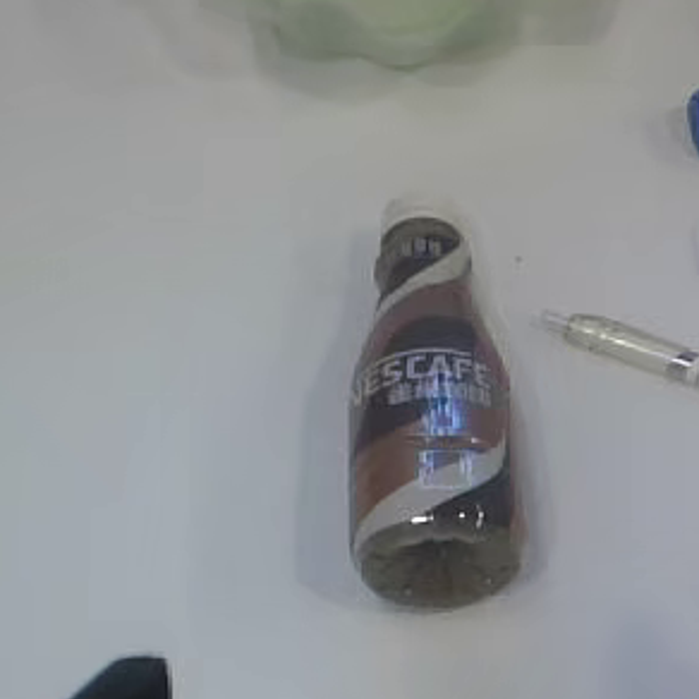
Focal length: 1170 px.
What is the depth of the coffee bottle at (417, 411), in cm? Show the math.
Actual size ≈ 5.5 cm
Edge pixels: (348, 411), (511, 411)
Size in pixels = 511 − 348 = 163 px
Distance = focal length × actual size ÷ size in pixels = 1170 × 5.5 ÷ 163 = 39.5 cm
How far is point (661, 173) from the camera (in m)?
0.51
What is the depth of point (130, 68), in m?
0.55
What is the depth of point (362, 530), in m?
0.37
